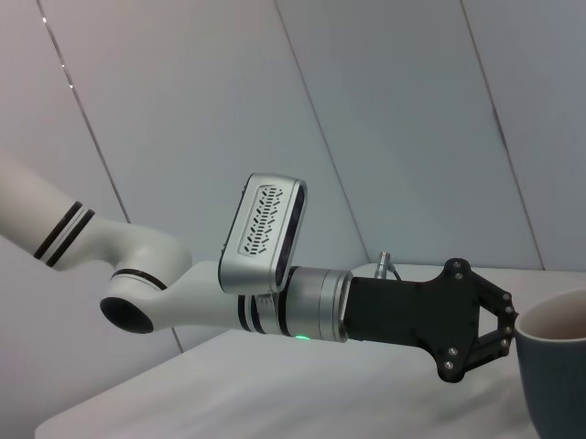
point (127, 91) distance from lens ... 86.3 cm.
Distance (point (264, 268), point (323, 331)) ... 8.1 cm.
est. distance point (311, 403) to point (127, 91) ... 56.6 cm.
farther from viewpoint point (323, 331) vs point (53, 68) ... Point (53, 68).
